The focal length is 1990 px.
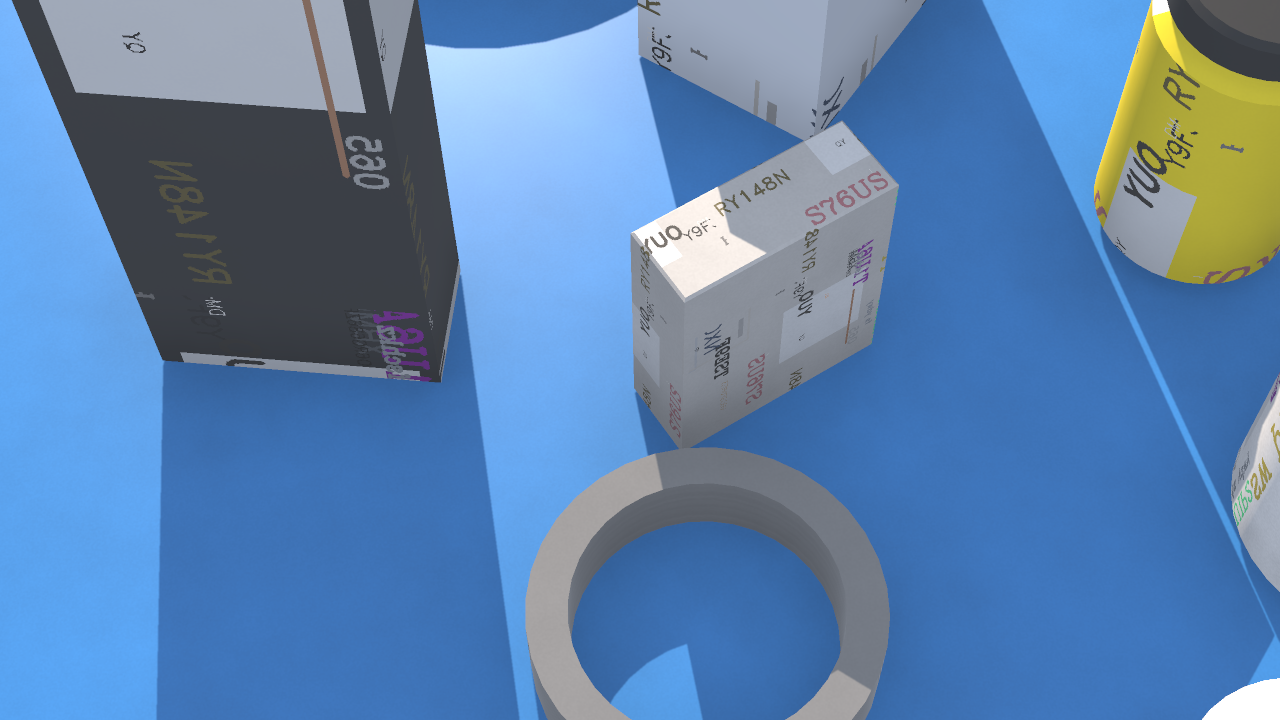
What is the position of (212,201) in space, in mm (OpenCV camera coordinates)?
(-115, -42, 533)

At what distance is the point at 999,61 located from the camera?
2.192 ft

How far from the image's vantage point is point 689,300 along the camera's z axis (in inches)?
20.52

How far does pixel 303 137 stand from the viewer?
50.4 centimetres

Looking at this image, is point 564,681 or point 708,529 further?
point 708,529

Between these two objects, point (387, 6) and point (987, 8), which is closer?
point (387, 6)

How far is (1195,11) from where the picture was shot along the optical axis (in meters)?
0.53

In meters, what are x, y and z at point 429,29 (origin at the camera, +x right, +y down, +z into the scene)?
(-0.072, -0.113, 0.678)

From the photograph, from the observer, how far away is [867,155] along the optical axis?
54.4 cm

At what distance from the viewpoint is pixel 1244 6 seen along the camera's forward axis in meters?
0.53

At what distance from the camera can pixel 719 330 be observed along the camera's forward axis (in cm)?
54.4

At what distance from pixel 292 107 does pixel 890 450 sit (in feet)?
0.69

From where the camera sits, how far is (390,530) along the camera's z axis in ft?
1.90

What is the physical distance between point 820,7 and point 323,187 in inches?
6.53

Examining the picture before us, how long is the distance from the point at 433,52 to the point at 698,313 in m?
0.19

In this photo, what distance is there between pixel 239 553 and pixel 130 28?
0.559 feet
